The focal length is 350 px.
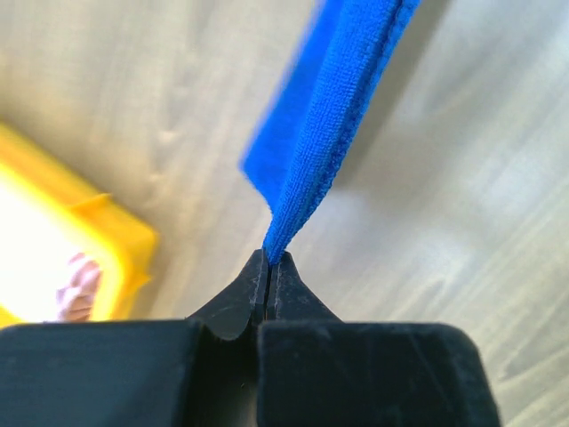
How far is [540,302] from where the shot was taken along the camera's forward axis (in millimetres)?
203

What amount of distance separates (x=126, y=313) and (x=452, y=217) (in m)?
0.28

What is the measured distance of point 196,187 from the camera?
0.838ft

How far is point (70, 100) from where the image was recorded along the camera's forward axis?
0.27m

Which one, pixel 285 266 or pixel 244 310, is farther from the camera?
pixel 285 266

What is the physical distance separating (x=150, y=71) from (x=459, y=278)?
24.5cm

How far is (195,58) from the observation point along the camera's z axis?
0.22 metres

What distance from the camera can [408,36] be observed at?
181mm

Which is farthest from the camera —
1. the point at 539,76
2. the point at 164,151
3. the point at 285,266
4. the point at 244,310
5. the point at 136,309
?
the point at 136,309

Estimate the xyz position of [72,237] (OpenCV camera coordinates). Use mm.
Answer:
(-142, 12, 228)

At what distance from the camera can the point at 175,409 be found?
33 mm

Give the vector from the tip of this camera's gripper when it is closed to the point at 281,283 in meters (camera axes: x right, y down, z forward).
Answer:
(0.004, 0.003, -0.047)

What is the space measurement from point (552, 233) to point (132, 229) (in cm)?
27.3

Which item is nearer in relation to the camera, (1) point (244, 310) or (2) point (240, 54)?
(1) point (244, 310)

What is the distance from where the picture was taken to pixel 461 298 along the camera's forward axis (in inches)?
8.58

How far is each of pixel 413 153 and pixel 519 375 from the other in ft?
0.53

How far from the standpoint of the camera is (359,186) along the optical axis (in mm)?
216

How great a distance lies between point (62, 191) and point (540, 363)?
1.130 ft

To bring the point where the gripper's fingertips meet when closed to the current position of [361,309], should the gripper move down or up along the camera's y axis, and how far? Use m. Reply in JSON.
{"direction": "down", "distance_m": 0.047}

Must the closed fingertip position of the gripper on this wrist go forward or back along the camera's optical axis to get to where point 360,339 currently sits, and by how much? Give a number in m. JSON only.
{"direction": "back", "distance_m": 0.117}

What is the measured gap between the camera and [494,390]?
23.1cm

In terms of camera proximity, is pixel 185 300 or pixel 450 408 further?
pixel 185 300

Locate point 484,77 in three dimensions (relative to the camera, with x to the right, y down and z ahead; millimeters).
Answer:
(101, -72, 176)

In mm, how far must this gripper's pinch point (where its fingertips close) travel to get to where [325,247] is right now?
94

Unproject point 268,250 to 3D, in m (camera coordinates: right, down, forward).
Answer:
(-0.008, 0.013, 0.138)

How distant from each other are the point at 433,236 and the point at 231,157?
0.460 feet

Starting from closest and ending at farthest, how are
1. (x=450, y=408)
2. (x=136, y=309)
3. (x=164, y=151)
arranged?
(x=450, y=408) < (x=164, y=151) < (x=136, y=309)
